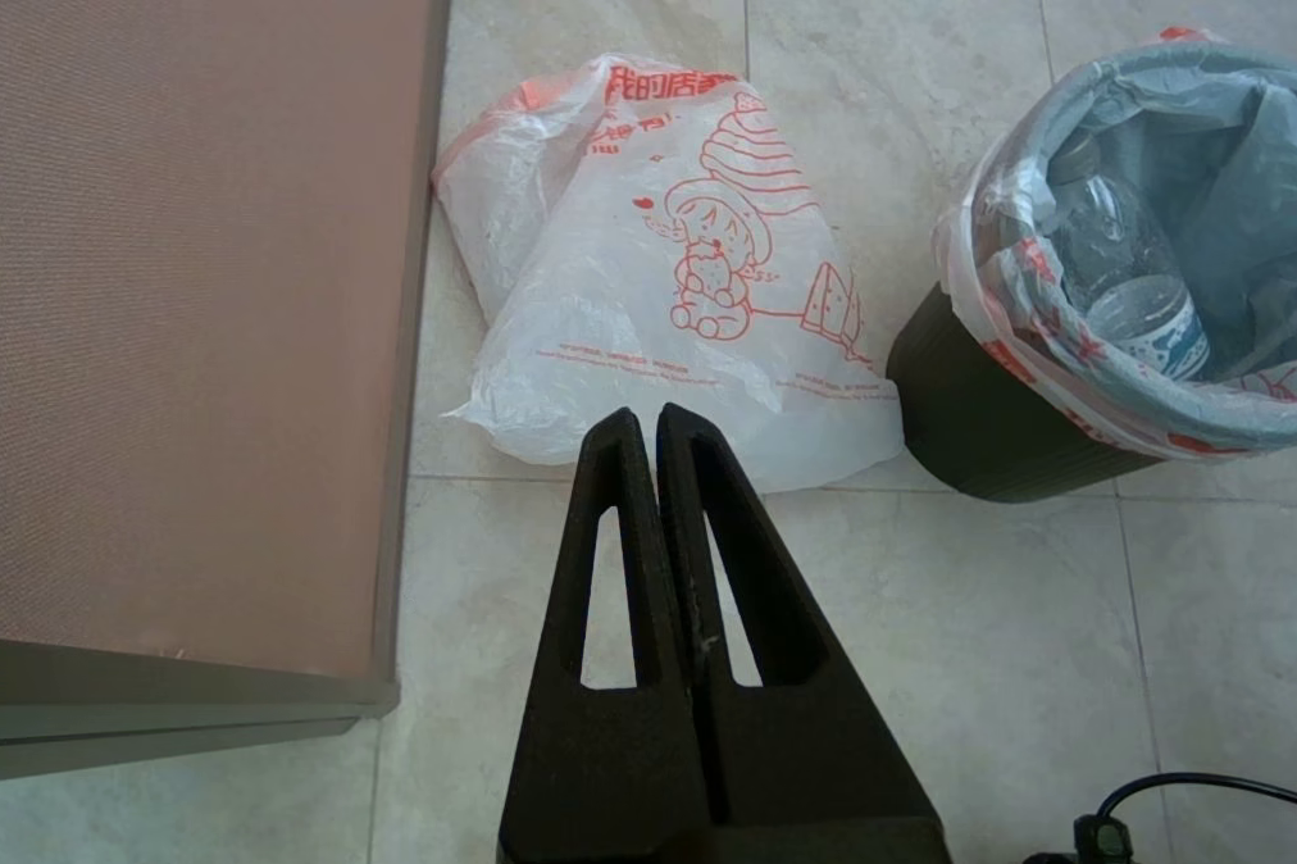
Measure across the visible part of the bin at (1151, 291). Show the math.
Real size ≈ 24.2 cm
Opposite edges: (1104, 60), (1186, 459)
Size in the image = sqrt((1186 - 1104)^2 + (459 - 60)^2) = 407 px
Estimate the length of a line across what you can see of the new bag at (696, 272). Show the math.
Real size ≈ 31.2 cm
Opposite edges: (472, 282), (849, 266)
Size in the image = sqrt((849 - 472)^2 + (282 - 266)^2) = 377 px
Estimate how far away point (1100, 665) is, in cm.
67.8
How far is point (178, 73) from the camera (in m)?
0.30
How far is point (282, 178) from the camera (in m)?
0.40
